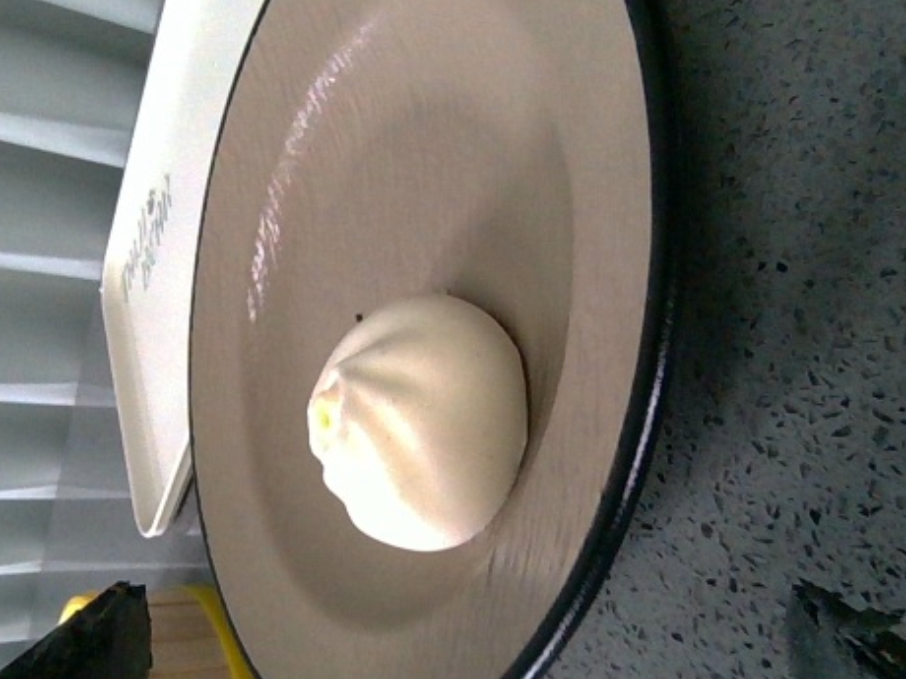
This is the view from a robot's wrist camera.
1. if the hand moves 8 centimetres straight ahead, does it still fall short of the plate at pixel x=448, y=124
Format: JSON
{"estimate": true}
